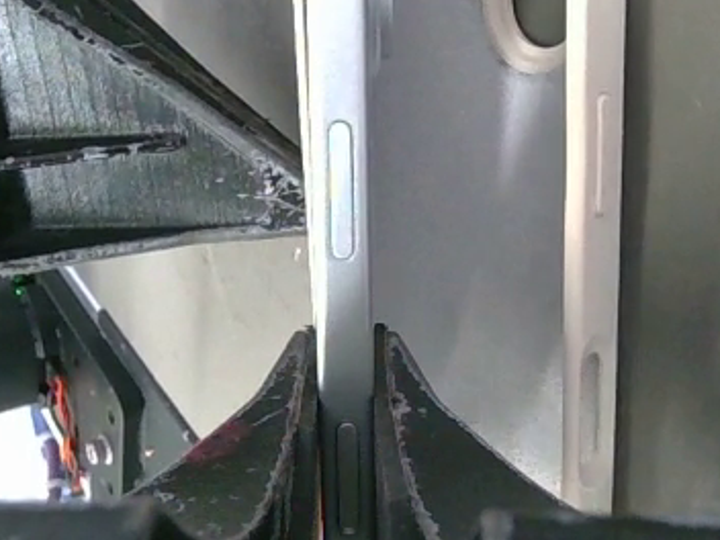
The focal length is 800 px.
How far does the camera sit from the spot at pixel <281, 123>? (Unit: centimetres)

About 20.1 centimetres

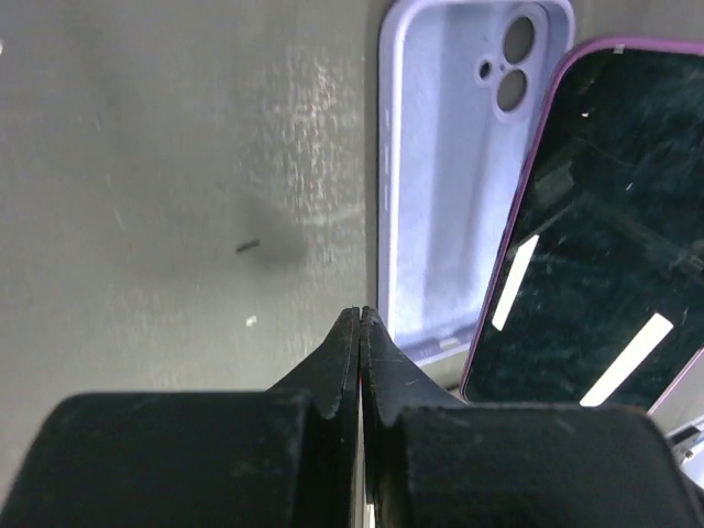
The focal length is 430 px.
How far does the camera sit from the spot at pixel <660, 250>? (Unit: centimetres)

About 12.9 centimetres

